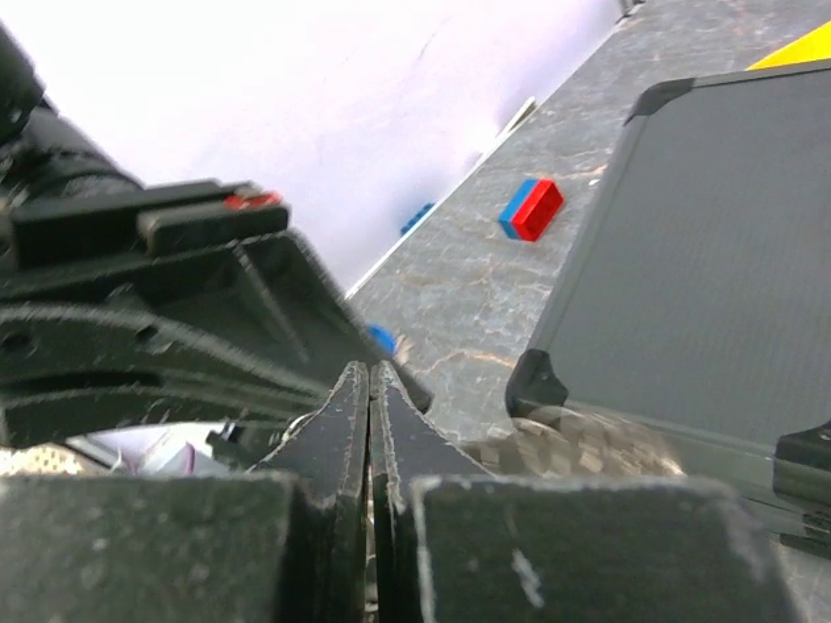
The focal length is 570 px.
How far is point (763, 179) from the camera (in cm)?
37.6
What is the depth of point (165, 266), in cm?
17.2
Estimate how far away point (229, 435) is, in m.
0.46
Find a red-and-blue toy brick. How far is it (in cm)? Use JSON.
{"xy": [536, 202], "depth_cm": 61.2}
